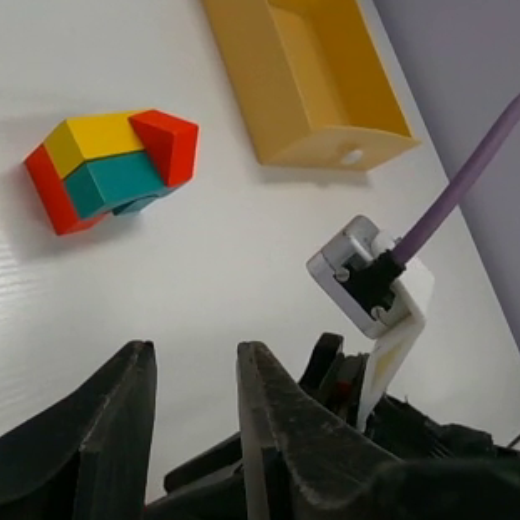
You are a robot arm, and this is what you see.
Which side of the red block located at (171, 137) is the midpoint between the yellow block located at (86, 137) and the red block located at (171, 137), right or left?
left
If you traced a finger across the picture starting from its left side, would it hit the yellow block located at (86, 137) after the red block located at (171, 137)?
no
